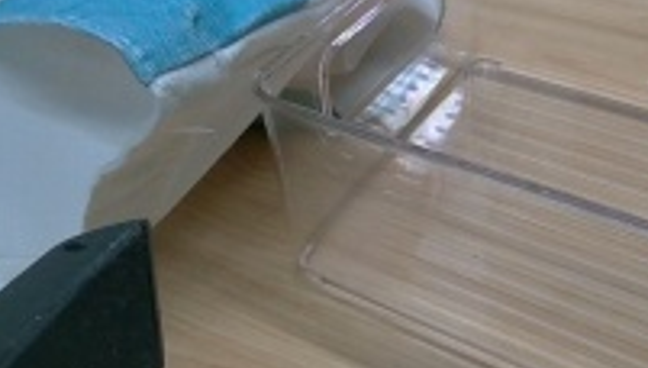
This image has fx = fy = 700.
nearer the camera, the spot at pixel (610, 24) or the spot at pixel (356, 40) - The spot at pixel (356, 40).
